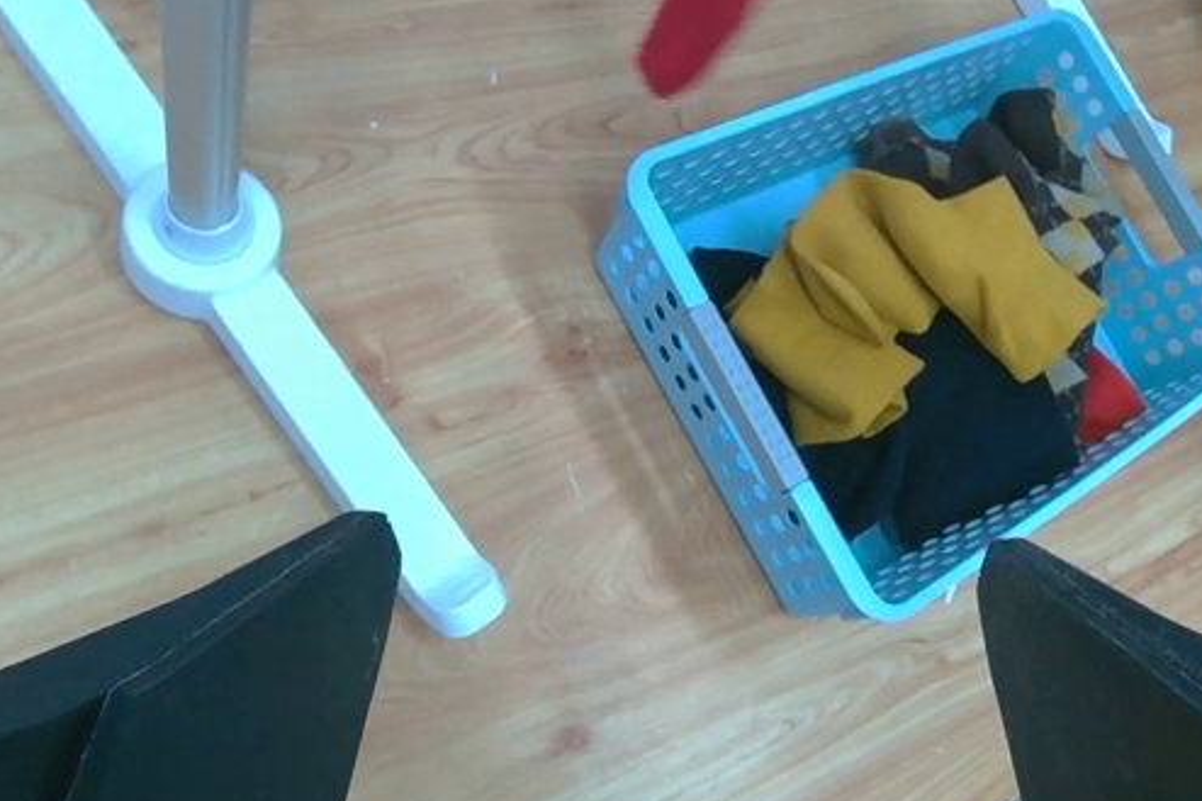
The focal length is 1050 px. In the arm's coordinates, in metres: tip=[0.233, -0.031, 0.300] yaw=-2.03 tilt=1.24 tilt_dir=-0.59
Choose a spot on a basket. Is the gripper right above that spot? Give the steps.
Basket: at (723, 183)
Spot straight below the gripper: (414, 697)
Error right in the picture: about 0.114 m
Error up in the picture: about 0.237 m
Picture right, in the arm's axes = (cos(yaw), sin(yaw)) = (cos(-2.03), sin(-2.03)) = (-0.443, -0.896)
Picture up, in the arm's axes = (-sin(yaw), cos(yaw)) = (0.896, -0.443)
Move = error right * picture right + error up * picture up = 0.114 * (-0.443, -0.896) + 0.237 * (0.896, -0.443) = (0.162, -0.207) m
Target = tip + move = (0.233, -0.031) + (0.162, -0.207) = (0.395, -0.238) m
Distance to move = sqrt(0.162^2 + (-0.207)^2) = 0.263 m
Lined up (within 0.02 m)? 0.263 >= 0.02, so no
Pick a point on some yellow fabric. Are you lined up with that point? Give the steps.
Yellow fabric: at (894, 256)
Spot straight below the gripper: (414, 697)
Error right in the picture: about 0.182 m
Error up in the picture: about 0.195 m
Picture right, in the arm's axes = (cos(yaw), sin(yaw)) = (cos(-2.03), sin(-2.03)) = (-0.443, -0.896)
Picture up, in the arm's axes = (-sin(yaw), cos(yaw)) = (0.896, -0.443)
Move = error right * picture right + error up * picture up = 0.182 * (-0.443, -0.896) + 0.195 * (0.896, -0.443) = (0.094, -0.249) m
Target = tip + move = (0.233, -0.031) + (0.094, -0.249) = (0.327, -0.280) m
Distance to move = sqrt(0.094^2 + (-0.249)^2) = 0.266 m
Lined up (within 0.02 m)? 0.266 >= 0.02, so no
